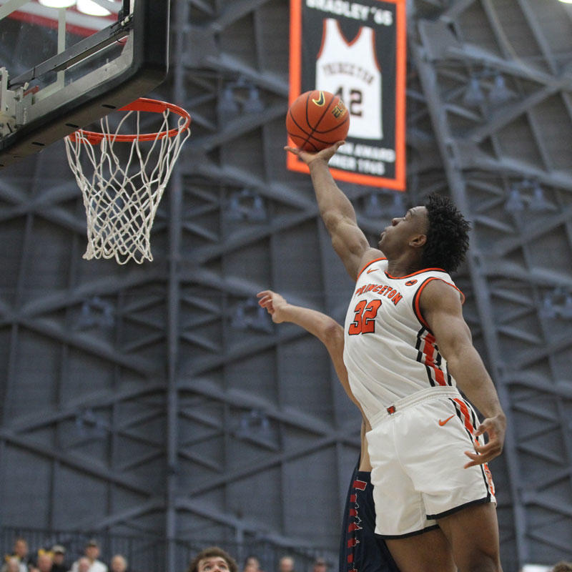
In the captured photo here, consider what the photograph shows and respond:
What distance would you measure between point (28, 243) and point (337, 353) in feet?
47.2

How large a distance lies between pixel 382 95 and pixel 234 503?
8495mm

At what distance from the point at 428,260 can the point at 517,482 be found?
15375 millimetres

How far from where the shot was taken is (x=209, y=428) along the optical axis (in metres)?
18.5

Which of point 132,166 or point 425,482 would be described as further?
point 132,166

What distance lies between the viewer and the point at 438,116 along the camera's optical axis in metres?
17.8

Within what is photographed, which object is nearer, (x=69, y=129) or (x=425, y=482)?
(x=425, y=482)

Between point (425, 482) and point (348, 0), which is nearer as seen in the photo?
point (425, 482)

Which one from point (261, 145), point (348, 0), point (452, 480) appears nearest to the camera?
point (452, 480)

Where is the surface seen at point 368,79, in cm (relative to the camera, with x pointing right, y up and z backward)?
(126, 315, -1439)

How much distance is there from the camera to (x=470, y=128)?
18.3 meters

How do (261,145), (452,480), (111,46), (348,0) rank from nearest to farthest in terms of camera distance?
1. (452,480)
2. (111,46)
3. (348,0)
4. (261,145)

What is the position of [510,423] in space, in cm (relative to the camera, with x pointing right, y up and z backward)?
(441, -271, -1852)

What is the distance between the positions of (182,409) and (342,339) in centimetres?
1441

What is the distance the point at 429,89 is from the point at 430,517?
14.8 m

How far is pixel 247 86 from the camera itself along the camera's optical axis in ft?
57.2

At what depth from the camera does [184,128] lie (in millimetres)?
6727

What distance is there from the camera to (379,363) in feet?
12.9

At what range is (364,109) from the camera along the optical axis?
14305 mm

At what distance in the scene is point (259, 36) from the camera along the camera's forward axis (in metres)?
17.6

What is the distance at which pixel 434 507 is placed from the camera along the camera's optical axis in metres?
3.71

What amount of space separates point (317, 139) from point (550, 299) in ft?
46.2

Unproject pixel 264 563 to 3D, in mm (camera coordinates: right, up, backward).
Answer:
(-395, -5184, -17609)
